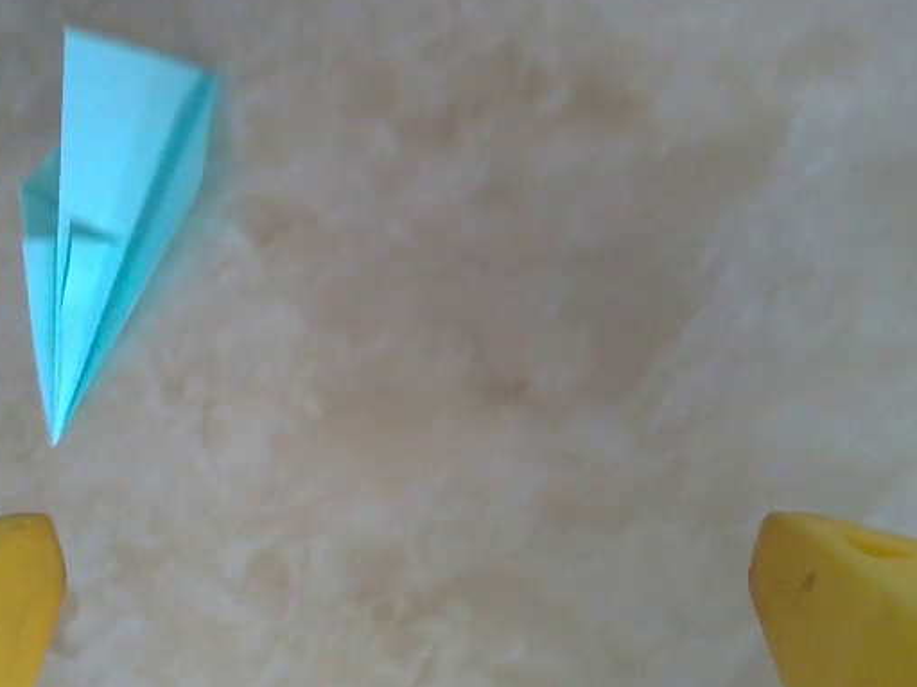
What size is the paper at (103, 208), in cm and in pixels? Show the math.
Real size ~ 18.7 cm
Opposite edges: (44, 413), (149, 53)
Apparent size = sqrt((149 - 44)**2 + (413 - 53)**2) = 375 px
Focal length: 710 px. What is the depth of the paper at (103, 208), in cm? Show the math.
Depth = focal length * real size / apparent size = 710 * 18.7 / 375 = 35.4 cm
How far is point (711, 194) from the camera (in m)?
0.269
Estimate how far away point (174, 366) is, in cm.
32.4
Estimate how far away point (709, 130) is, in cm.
28.0
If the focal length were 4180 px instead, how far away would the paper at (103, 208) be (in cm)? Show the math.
Depth = focal length * real size / apparent size = 4180 * 18.7 / 375 = 208.4 cm
